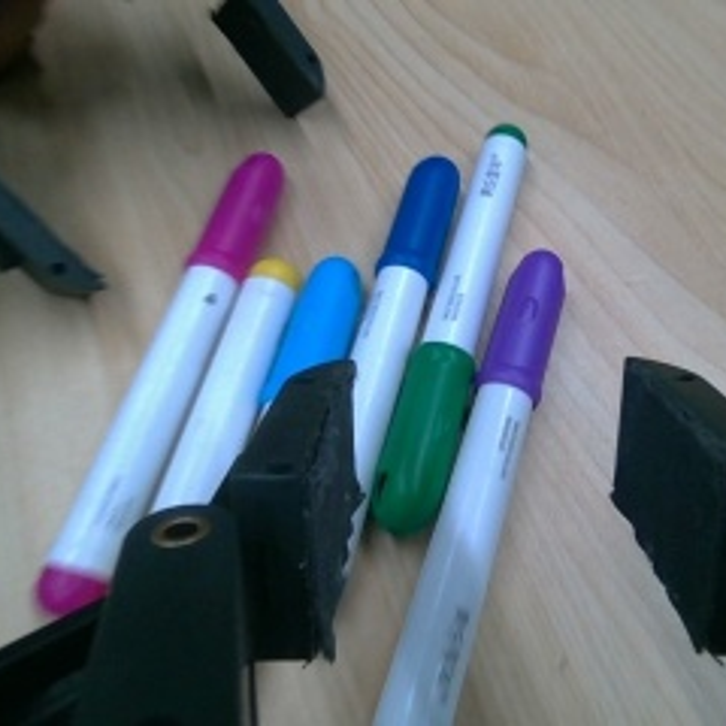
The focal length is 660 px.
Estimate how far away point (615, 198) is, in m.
0.214
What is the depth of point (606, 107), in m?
0.236
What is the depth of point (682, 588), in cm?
8.2
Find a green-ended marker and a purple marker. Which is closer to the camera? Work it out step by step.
Green-ended marker: pixel (425, 431), depth ≈ 15.5 cm
Purple marker: pixel (440, 633), depth ≈ 13.3 cm
Depths: 13.3 < 15.5
Closer to the camera: purple marker
